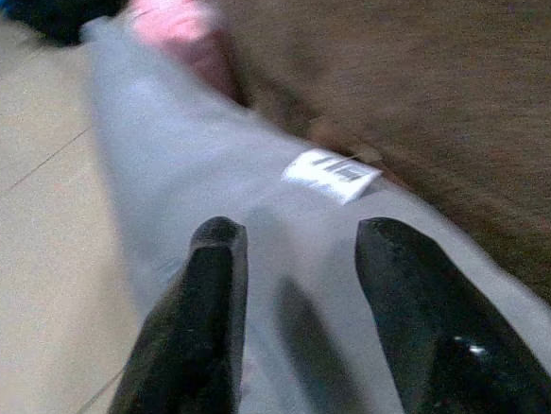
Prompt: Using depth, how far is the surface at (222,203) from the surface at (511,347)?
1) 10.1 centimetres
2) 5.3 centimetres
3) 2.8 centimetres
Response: 1

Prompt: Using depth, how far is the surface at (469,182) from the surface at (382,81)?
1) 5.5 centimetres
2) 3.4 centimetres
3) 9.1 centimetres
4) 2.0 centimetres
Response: 1

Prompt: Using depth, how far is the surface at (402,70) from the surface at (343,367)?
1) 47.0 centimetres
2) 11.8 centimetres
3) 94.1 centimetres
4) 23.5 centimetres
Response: 2

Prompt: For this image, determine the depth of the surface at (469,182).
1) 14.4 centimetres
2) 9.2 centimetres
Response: 1

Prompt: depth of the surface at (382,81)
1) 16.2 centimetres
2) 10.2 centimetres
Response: 1

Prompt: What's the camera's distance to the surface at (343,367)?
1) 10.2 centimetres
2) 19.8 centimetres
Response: 1

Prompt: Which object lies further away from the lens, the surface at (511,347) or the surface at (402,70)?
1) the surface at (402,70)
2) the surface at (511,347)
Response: 1

